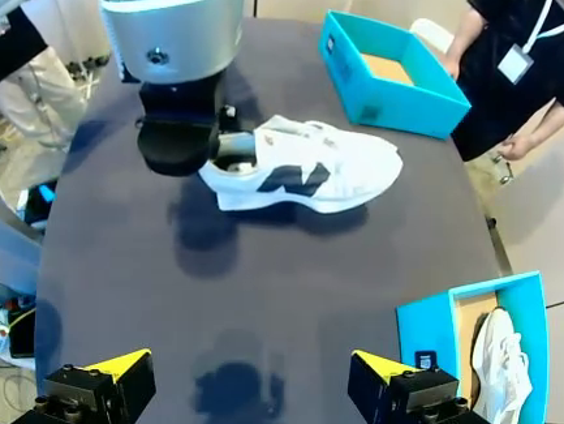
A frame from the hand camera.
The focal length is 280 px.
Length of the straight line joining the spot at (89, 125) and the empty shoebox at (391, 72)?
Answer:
About 34.2 inches
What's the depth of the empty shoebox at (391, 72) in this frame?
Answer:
About 29.8 inches
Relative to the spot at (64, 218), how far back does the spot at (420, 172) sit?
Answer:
About 6.6 inches
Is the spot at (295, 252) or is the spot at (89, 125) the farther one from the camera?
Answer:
The spot at (89, 125)
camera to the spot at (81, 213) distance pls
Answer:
About 16.4 inches
